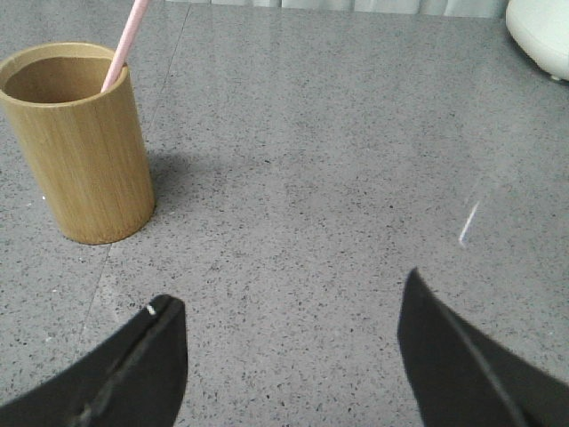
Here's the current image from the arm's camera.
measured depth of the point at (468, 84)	0.55 metres
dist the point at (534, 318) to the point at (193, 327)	0.25 metres
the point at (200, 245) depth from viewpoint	0.36 metres
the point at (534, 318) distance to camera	0.33 metres
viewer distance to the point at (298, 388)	0.28 metres
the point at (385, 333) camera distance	0.31 metres
